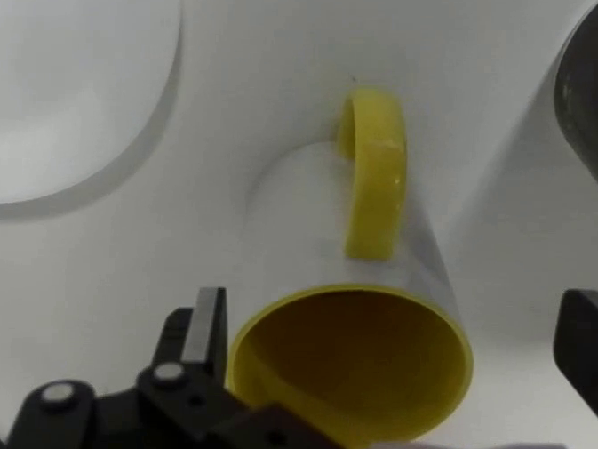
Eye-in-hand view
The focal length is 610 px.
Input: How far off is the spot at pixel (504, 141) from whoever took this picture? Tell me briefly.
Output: Looks like 0.257 metres.
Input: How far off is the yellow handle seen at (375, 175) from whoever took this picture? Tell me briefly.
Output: Looks like 0.177 metres.
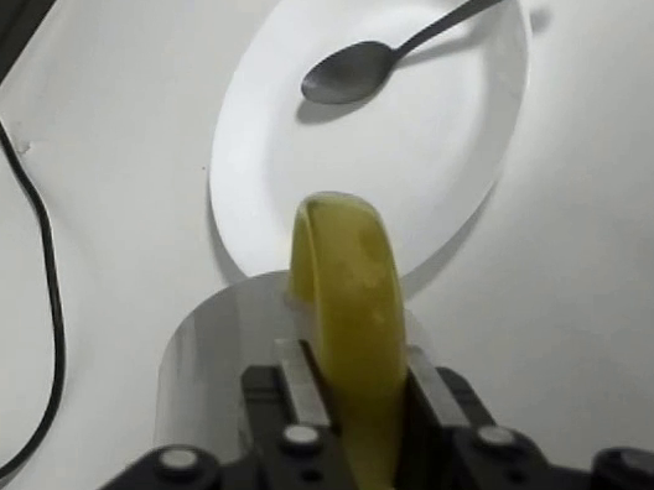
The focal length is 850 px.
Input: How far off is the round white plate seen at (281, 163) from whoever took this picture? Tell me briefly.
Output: Looks like 0.465 metres.
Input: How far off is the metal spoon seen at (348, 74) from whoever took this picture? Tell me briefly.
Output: Looks like 0.436 metres.
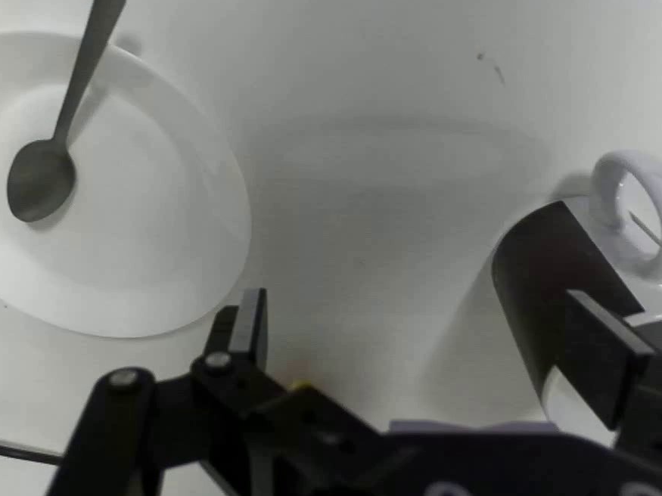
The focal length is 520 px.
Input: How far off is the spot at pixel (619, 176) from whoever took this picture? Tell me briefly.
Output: Looks like 0.250 metres.
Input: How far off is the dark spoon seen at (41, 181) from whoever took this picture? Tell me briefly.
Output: Looks like 0.270 metres.
